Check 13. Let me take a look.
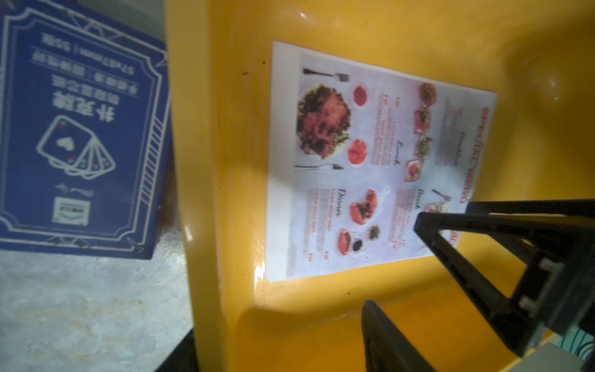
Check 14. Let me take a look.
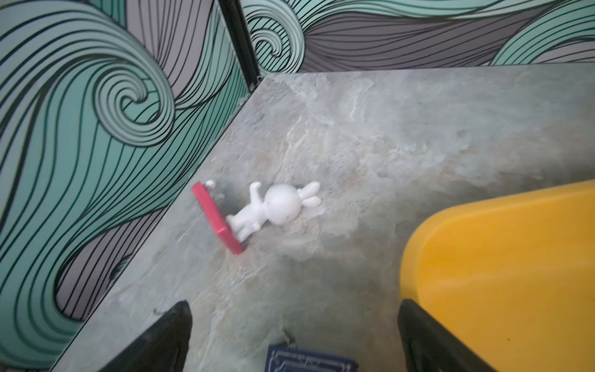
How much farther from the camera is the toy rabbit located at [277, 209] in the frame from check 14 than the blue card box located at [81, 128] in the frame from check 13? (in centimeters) 11.9 cm.
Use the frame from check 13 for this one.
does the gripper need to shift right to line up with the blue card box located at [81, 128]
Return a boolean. False
